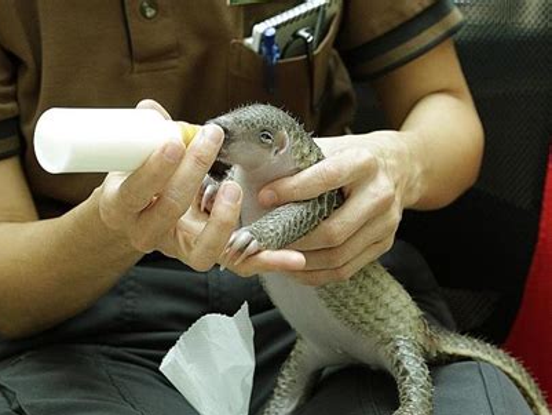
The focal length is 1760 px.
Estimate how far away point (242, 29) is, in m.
1.611
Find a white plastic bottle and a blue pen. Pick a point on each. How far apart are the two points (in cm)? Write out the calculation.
White plastic bottle: at (102, 138), depth ≈ 126.1 cm
Blue pen: at (269, 57), depth ≈ 159.4 cm
Offset across the image ≈ 15.5 cm
Depth offset = 159.4 - 126.1 = 33.3 cm
Straight-line distance = √(offset across the image² + depth offset²) = √(15.5² + 33.3²) = 36.7 cm
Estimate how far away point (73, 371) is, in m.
1.542
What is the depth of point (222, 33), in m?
1.595
